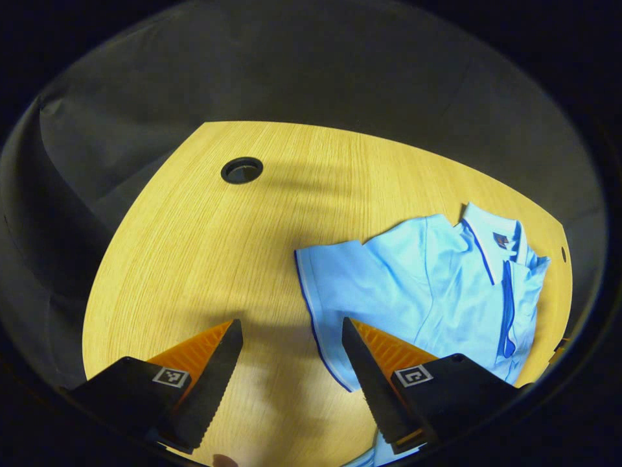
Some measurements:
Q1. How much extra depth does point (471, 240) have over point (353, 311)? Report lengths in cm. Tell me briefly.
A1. Point (471, 240) is farther by 4.2 centimeters.

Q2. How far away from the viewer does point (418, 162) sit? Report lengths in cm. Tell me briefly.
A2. About 30.8 centimeters.

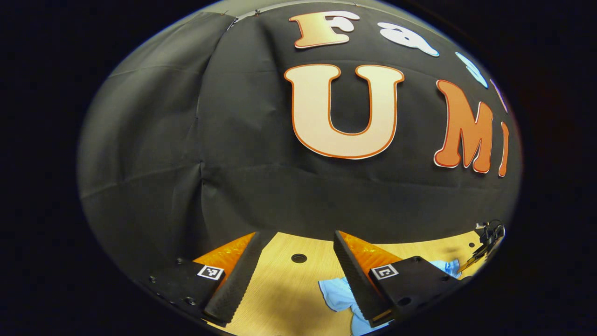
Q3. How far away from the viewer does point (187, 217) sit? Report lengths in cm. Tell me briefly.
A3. About 41.4 centimeters.

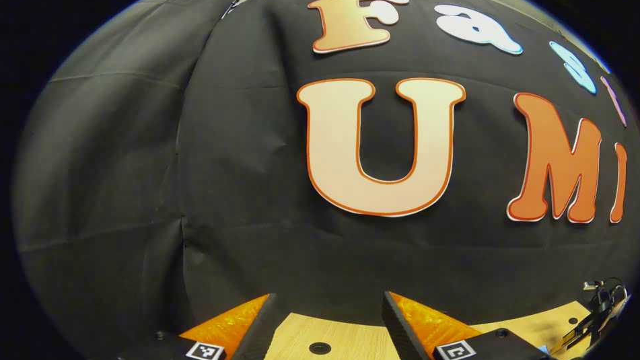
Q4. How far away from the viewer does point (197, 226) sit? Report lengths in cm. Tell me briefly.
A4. About 47.9 centimeters.

